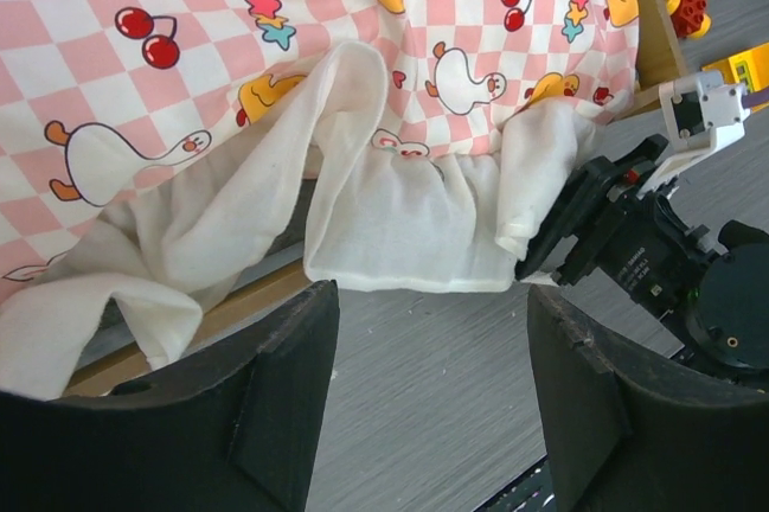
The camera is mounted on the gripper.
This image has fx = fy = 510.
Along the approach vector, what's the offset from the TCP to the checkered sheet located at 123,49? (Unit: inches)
3.3 inches
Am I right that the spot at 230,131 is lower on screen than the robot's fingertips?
no
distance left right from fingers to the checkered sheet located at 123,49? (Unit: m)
0.111 metres left
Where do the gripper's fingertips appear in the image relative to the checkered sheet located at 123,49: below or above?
below
